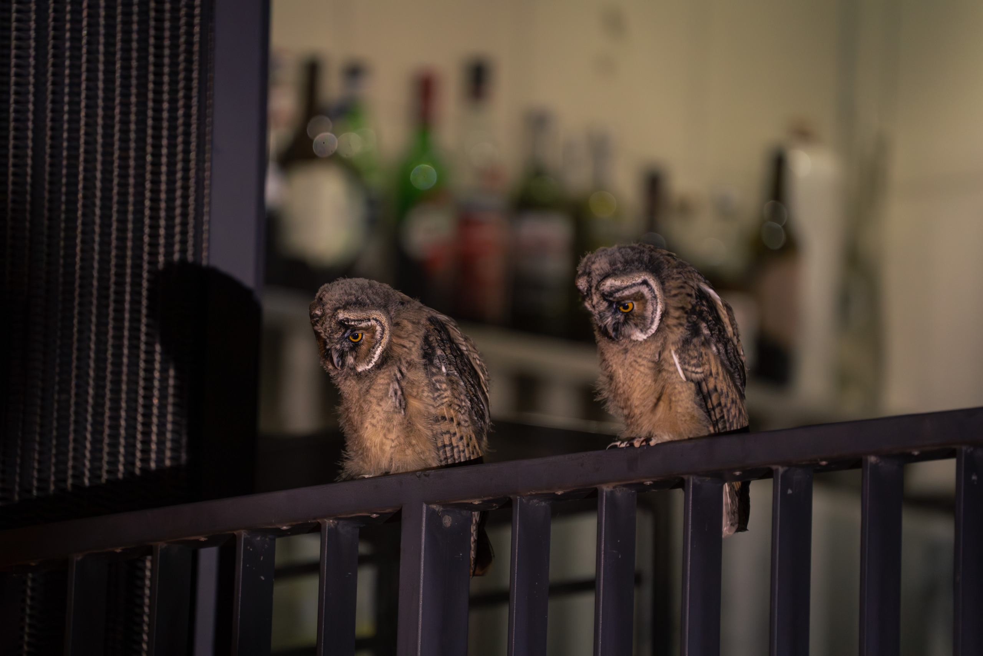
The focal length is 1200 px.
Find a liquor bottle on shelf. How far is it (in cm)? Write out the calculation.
Position in the image: (480, 208)
Edge pixels: (478, 59), (484, 321)
Span in the image = √((484 − 478)² + (321 − 59)²) = 262 px
Real span ≈ 32.4 cm
Distance from the camera = focal length × real span ÷ span in the image = 1200 × 32.4 ÷ 262 = 148.4 cm
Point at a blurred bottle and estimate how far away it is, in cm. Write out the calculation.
Position in the image: (817, 264)
Edge pixels: (805, 124), (821, 403)
Span in the image = √((821 − 805)² + (403 − 124)²) = 279 px
Real span ≈ 36.1 cm
Distance from the camera = focal length × real span ÷ span in the image = 1200 × 36.1 ÷ 279 = 155.3 cm
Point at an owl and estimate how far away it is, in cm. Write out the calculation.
Position in the image: (402, 384)
Edge pixels: (343, 281), (490, 562)
Span in the image = √((490 − 343)² + (562 − 281)²) = 317 px
Real span ≈ 25.3 cm
Distance from the camera = focal length × real span ÷ span in the image = 1200 × 25.3 ÷ 317 = 95.8 cm
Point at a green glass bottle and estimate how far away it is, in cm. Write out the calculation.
Position in the image: (425, 213)
Edge pixels: (421, 75), (429, 305)
Span in the image = √((429 − 421)² + (305 − 75)²) = 230 px
Real span ≈ 27.9 cm
Distance from the camera = focal length × real span ÷ span in the image = 1200 × 27.9 ÷ 230 = 145.6 cm
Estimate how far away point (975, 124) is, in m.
1.458
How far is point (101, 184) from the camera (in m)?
1.015
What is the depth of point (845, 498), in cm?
148.7
